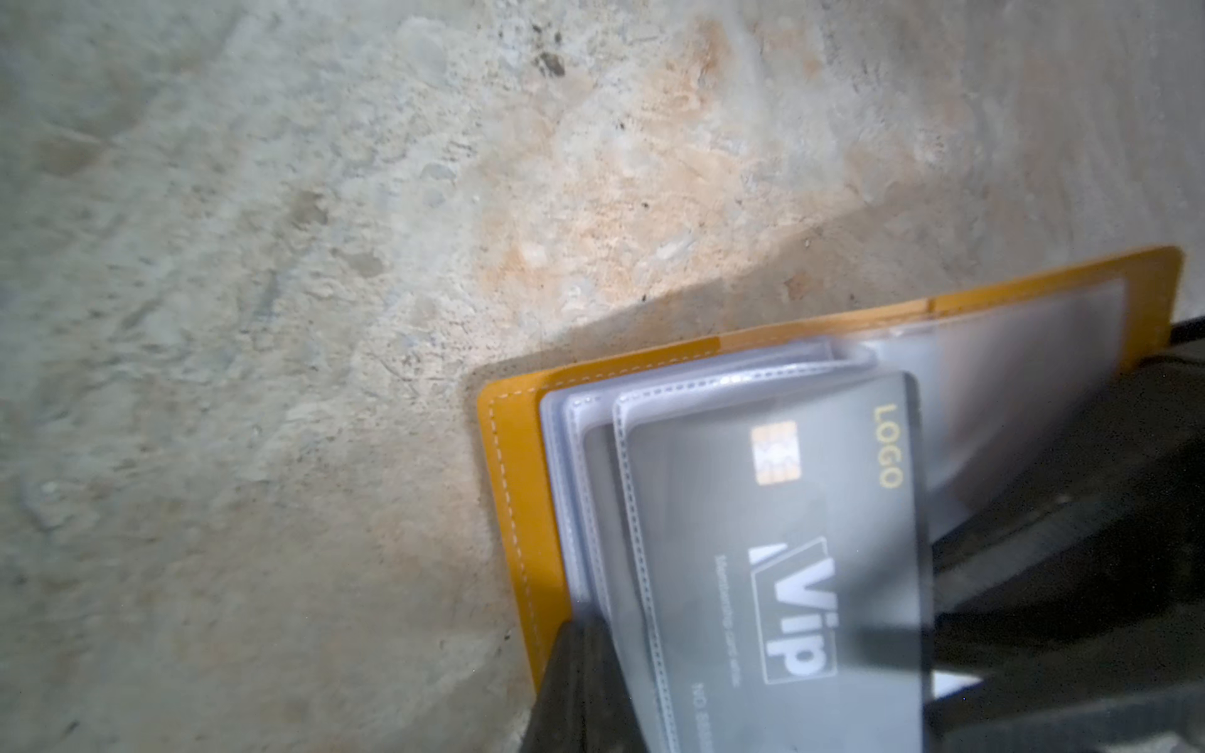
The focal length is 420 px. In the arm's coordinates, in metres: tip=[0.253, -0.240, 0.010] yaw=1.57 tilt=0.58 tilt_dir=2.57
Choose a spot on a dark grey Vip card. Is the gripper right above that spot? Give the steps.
Dark grey Vip card: pixel (776, 487)
Spot straight below the gripper: (567, 630)
Gap right in the image ≈ 0.030 m
Gap up in the image ≈ 0.035 m
Image right, in the arm's axes = (cos(yaw), sin(yaw)) = (cos(1.57), sin(1.57)) = (0.001, 1.000)
Image up, in the arm's axes = (-sin(yaw), cos(yaw)) = (-1.000, 0.001)
Move = gap right * image right + gap up * image up = 0.030 * (0.001, 1.000) + 0.035 * (-1.000, 0.001) = (-0.035, 0.030) m
Target = tip + move = (0.253, -0.240) + (-0.035, 0.030) = (0.218, -0.210) m
Length of the move = sqrt((-0.035)^2 + 0.030^2) = 0.046 m
Lined up (within 0.02 m)? 0.046 >= 0.02, so no
